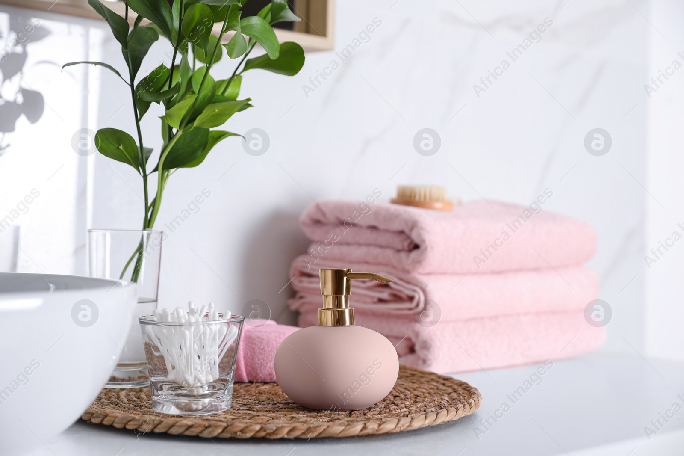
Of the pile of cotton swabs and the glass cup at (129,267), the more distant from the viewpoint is the glass cup.
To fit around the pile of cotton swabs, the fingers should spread 0.07 meters.
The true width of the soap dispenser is 0.10 meters.
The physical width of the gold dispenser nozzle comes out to 0.05 meters.
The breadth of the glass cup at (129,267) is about 0.07 meters.
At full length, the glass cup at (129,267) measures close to 0.15 meters.
